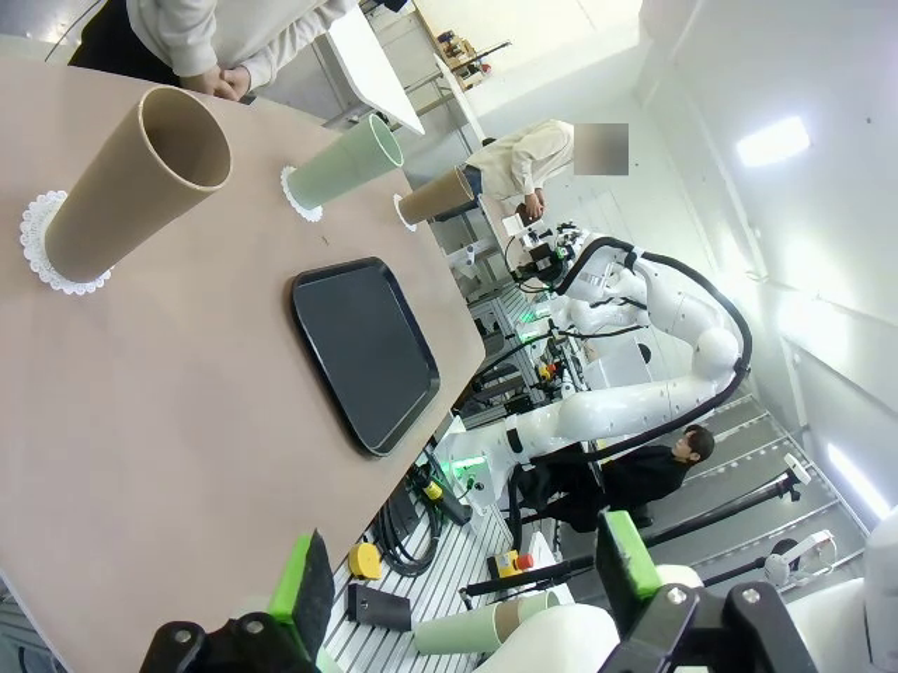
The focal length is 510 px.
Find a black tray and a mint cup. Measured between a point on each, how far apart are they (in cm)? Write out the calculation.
Black tray: pixel (359, 330), depth ≈ 73.7 cm
Mint cup: pixel (366, 153), depth ≈ 67.8 cm
Difference across the image ≈ 24.9 cm
Depth difference = 73.7 - 67.8 = 5.9 cm
Total distance = √(difference across the image² + depth difference²) = √(24.9² + 5.9²) = 25.6 cm
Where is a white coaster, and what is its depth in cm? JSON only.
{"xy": [38, 216], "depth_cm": 30.2}
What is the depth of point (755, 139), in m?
2.927
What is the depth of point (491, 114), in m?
3.868
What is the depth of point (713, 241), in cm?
466.8
